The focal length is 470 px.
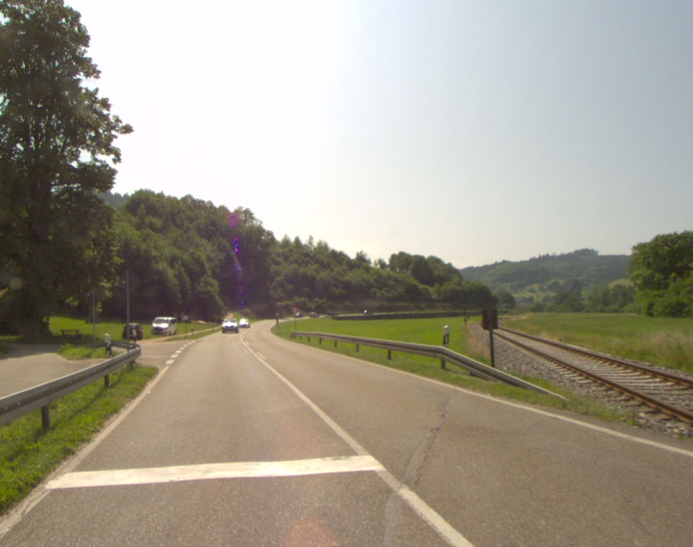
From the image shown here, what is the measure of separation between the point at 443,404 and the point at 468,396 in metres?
1.14

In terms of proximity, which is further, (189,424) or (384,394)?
(384,394)

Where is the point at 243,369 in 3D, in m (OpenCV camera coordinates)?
(-3.49, 3.15, 14.93)

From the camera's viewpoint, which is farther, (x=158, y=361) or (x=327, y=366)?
(x=158, y=361)

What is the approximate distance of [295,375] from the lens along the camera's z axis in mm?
13380

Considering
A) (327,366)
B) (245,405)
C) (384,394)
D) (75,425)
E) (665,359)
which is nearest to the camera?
(75,425)

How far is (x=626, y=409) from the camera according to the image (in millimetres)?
9785

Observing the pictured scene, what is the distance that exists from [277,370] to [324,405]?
630 centimetres

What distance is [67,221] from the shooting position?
32.6 m

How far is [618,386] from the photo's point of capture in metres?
13.2

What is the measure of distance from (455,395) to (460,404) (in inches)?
50.7

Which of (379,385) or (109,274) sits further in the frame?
(109,274)

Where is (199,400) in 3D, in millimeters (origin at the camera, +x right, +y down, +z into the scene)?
(-3152, 2678, 9317)

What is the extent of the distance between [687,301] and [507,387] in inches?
3842

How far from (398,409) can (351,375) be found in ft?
16.4

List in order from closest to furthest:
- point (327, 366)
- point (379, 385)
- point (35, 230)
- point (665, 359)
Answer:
point (379, 385), point (327, 366), point (665, 359), point (35, 230)

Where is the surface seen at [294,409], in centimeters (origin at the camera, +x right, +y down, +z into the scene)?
(-100, 246, 832)

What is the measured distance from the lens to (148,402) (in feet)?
29.8

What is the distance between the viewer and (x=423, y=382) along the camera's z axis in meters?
11.8

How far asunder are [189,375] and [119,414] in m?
6.20

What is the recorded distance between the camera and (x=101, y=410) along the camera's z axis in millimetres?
7631

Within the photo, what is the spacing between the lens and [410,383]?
1160 cm

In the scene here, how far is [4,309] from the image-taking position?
39585 mm
